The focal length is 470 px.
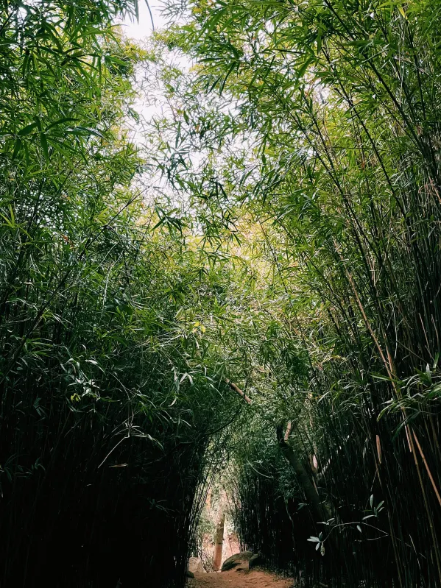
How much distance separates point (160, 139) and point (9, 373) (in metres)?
1.79

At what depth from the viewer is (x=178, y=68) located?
10.8ft

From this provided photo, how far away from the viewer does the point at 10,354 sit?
2.21m

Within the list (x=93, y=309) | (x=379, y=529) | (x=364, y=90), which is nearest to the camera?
(x=364, y=90)

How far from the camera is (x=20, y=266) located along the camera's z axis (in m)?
2.14

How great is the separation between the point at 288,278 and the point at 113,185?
1672 mm

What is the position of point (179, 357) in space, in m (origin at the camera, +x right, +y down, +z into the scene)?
(-0.28, 0.43, 3.20)

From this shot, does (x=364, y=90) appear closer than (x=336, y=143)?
Yes

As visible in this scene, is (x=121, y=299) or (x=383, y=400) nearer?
(x=383, y=400)

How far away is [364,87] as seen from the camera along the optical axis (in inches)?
78.1

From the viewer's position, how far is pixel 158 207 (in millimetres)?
2640

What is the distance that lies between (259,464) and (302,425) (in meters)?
2.61

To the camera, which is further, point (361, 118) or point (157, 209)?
point (157, 209)

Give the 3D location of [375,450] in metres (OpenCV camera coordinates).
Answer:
(0.76, 0.77, 2.29)

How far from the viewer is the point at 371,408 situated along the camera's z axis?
7.71ft

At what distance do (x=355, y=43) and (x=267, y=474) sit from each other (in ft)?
19.1

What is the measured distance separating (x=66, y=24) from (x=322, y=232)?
58.8 inches

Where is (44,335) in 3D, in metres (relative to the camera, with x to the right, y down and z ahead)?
(-1.00, 0.24, 2.65)

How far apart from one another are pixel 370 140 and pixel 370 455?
5.61ft

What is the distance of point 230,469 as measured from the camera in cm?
764

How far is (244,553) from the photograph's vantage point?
7522 mm

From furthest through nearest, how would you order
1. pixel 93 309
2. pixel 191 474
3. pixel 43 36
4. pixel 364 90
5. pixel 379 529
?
pixel 191 474
pixel 93 309
pixel 379 529
pixel 364 90
pixel 43 36

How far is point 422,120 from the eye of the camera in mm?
1761
